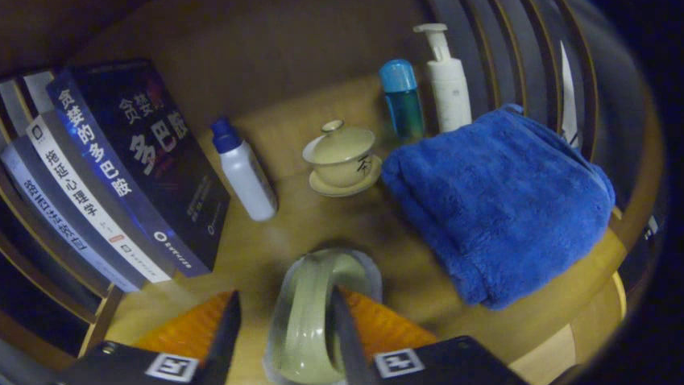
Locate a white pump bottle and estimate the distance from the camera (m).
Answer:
(447, 84), 0.266 m

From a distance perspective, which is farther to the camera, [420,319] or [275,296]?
[275,296]

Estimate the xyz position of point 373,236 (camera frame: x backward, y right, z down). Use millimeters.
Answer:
(-230, 29, 44)

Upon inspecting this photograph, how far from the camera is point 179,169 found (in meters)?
0.24

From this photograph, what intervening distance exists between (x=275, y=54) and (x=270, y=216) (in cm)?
22.3

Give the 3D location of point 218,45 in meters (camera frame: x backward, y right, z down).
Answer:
(-0.243, -0.135, -0.204)

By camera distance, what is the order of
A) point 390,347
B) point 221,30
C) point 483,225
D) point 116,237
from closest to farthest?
point 390,347, point 483,225, point 116,237, point 221,30

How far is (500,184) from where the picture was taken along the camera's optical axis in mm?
165

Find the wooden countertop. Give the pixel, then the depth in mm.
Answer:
[257, 246], 248 mm

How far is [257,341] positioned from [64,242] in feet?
0.78

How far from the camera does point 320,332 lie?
11.3 cm

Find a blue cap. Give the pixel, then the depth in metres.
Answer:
(225, 137), 0.230 metres

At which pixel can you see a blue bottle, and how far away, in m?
[402,103], 0.260 m

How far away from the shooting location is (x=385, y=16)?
27.2cm

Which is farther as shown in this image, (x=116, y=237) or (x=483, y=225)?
(x=116, y=237)

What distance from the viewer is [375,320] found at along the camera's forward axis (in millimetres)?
108

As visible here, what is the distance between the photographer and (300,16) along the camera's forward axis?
25.0cm

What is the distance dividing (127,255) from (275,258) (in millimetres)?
158

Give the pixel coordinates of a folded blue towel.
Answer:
[499, 203]

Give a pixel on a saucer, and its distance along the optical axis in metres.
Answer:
(338, 190), 0.282 metres

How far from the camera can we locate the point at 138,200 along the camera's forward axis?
0.17m

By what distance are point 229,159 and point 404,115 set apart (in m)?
0.19

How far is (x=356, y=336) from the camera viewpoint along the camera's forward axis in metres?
0.09
